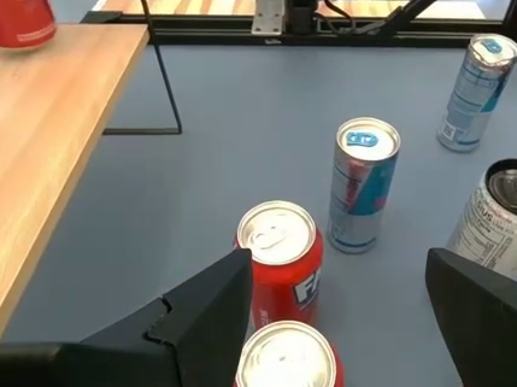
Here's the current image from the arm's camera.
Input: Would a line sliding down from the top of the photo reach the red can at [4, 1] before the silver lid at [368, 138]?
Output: yes
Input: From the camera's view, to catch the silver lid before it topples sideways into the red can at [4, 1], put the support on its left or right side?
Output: left
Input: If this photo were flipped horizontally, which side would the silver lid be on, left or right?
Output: left
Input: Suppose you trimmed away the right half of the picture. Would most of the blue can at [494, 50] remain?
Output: no
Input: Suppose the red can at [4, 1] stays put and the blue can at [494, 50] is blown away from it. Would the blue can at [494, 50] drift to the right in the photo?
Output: yes
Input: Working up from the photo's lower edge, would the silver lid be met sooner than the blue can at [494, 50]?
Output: yes
